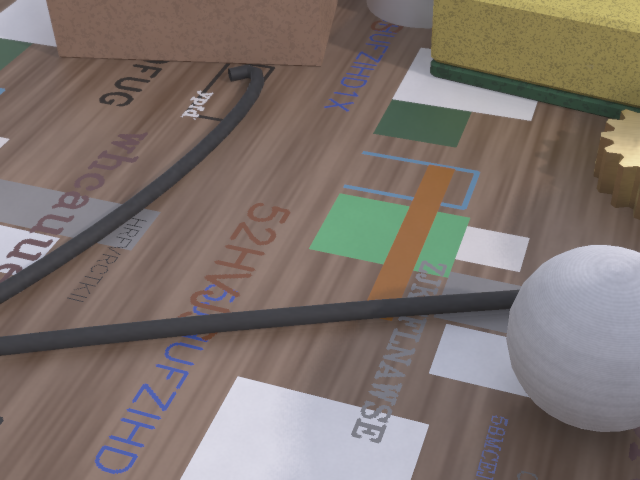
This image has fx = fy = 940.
Q: How distant is the point at x=561, y=100 from the ball at x=581, y=337 in mm?
A: 153
Q: please estimate depth for the point at x=211, y=147
Answer in mm.
A: 316
Q: how far away is the ball at x=581, y=337 from the camera in this shot
Answer in mm.
A: 199
Q: distance camera the point at x=224, y=127
Answer in mm.
A: 322
Q: How far from the camera would you say the point at x=561, y=100 is in mm?
A: 332
